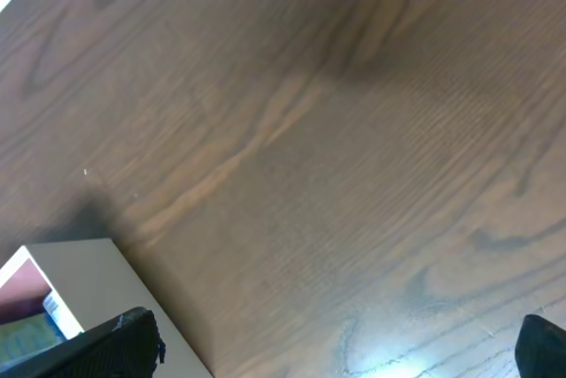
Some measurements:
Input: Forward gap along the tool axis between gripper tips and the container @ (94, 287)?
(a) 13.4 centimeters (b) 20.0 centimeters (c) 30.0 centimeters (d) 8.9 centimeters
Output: b
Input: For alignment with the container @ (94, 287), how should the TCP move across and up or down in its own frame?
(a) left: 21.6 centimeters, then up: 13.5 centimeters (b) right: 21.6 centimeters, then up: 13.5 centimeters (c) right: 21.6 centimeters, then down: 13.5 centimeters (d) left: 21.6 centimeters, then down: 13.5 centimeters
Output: d
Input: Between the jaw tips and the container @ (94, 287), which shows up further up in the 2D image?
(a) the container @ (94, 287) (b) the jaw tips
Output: a
